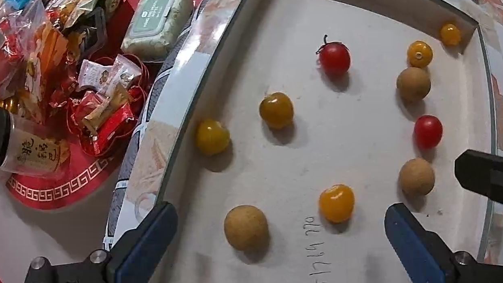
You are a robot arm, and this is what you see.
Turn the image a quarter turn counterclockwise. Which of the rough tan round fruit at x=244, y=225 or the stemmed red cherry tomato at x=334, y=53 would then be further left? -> the stemmed red cherry tomato
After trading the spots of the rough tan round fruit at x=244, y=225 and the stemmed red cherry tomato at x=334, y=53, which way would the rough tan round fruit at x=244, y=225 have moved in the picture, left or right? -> right
